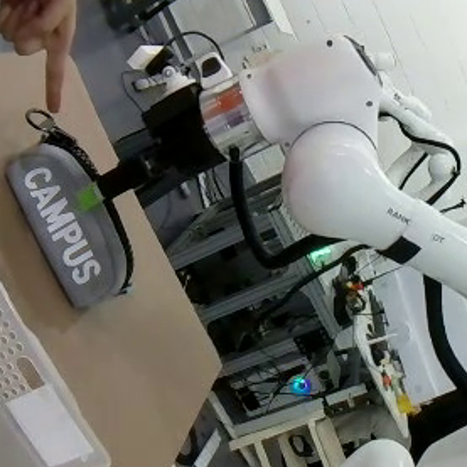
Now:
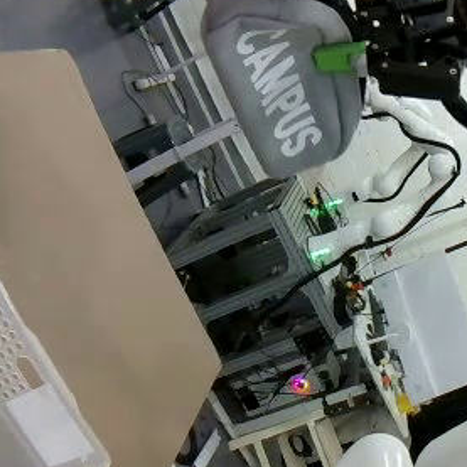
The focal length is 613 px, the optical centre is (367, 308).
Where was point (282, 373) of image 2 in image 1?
[282, 373]
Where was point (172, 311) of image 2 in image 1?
[172, 311]
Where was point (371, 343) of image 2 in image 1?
[372, 343]
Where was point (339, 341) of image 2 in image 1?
[340, 341]
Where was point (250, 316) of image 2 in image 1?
[250, 316]
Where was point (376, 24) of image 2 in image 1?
moved
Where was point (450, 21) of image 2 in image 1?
moved
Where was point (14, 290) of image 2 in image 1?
[14, 291]
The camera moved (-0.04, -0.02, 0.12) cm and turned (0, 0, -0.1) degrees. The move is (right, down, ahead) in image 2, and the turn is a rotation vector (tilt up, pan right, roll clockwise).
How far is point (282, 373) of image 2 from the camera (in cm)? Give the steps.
Same point in image 1: (282, 373)
Lens distortion: small
With the camera's turn undone = (282, 373) rotated by (0, 0, 0.1) degrees = (282, 373)
Shift in x = 282 − 282 = 0 px, too small to triangulate
Estimated depth ≈ 281.5 cm
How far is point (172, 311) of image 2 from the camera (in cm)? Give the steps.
Same point in image 1: (172, 311)
Lens distortion: too large to triangulate
Estimated depth ≈ 93.3 cm
